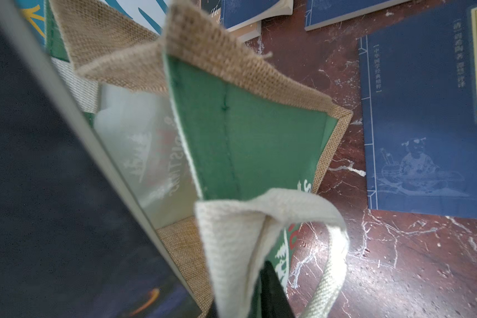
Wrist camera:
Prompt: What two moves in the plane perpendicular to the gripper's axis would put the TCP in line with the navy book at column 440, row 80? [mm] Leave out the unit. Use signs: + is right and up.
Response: [181, 75]

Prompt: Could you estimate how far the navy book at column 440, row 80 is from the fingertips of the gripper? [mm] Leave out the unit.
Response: 235

